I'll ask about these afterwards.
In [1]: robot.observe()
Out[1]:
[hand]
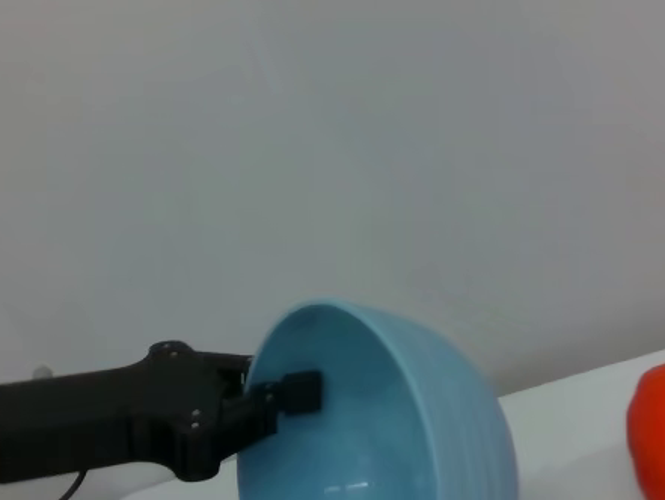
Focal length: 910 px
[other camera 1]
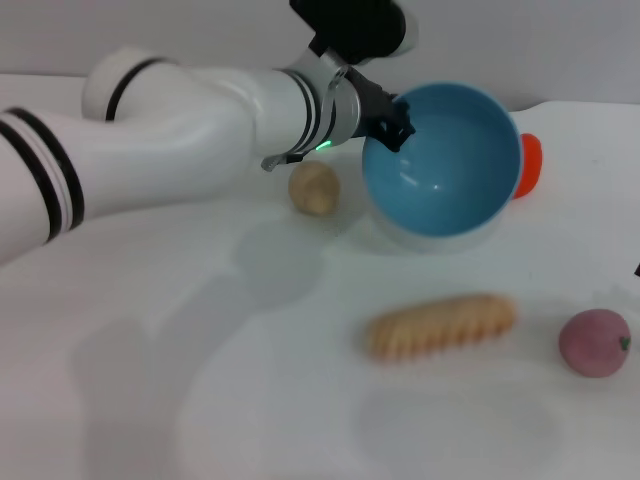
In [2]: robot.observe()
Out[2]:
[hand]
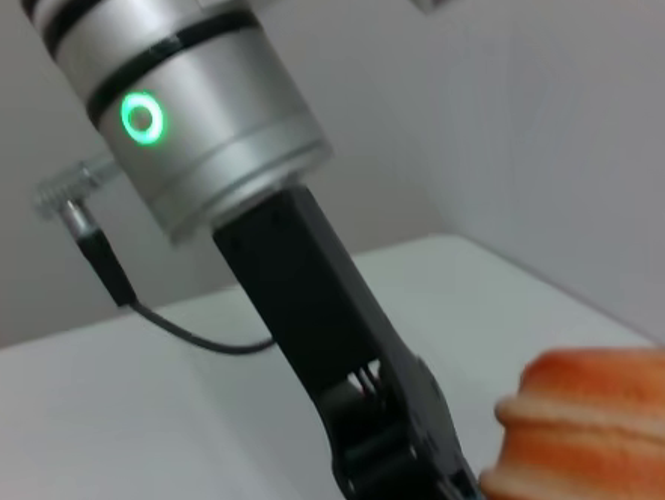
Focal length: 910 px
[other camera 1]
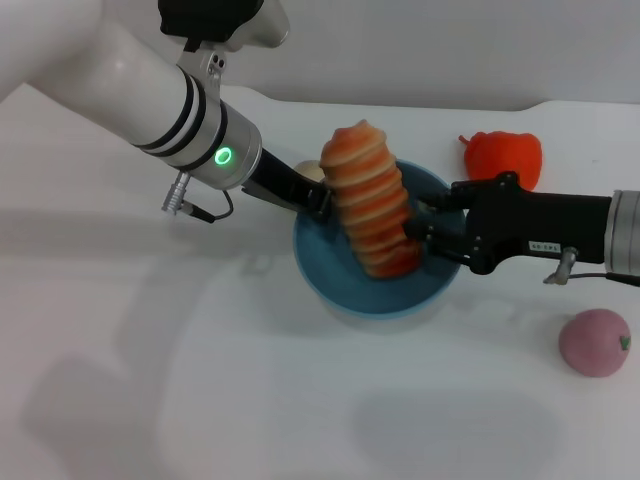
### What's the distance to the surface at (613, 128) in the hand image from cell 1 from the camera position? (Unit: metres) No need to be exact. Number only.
0.49

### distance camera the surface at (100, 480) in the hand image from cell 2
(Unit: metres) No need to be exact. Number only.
0.53

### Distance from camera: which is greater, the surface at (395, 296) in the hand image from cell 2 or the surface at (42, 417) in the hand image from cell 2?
surface at (395, 296) in the hand image from cell 2

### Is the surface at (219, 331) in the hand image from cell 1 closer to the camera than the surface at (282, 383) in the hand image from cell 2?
No

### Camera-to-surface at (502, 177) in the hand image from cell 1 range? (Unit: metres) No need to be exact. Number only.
0.52

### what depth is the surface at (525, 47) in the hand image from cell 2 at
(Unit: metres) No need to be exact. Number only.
0.66

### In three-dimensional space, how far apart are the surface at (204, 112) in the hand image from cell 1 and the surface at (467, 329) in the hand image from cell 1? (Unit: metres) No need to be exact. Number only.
0.22

